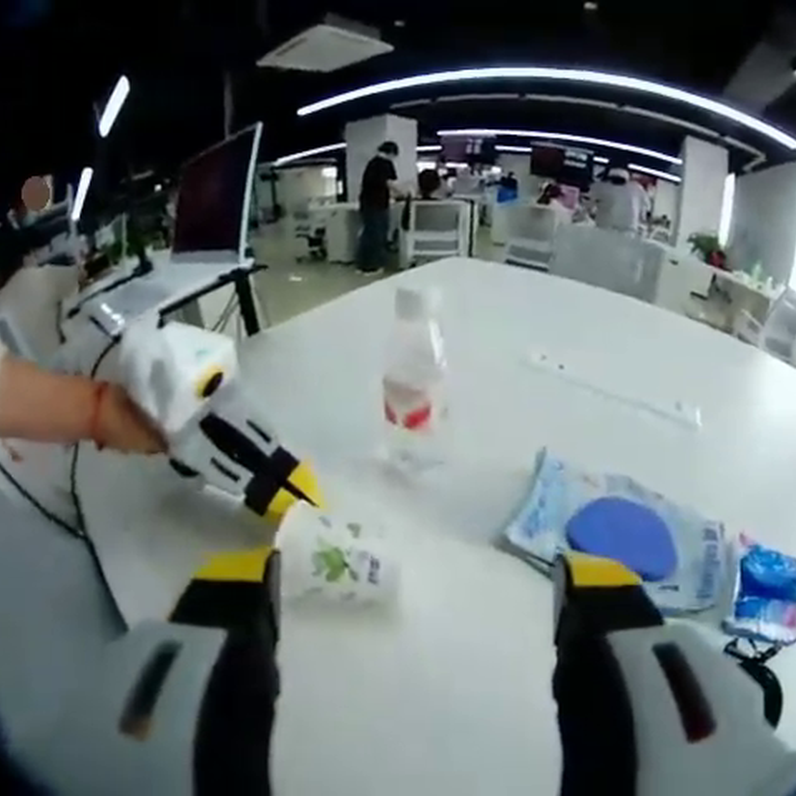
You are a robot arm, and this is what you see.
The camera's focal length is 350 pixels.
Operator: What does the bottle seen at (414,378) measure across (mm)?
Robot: roughly 48 millimetres
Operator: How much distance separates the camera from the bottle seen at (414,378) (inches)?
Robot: Its depth is about 10.2 inches.
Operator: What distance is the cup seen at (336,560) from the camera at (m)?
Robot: Approximately 0.197 metres.
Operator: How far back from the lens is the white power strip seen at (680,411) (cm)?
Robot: That's 40.4 centimetres.
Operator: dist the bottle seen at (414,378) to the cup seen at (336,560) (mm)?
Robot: I'd say 141 millimetres.
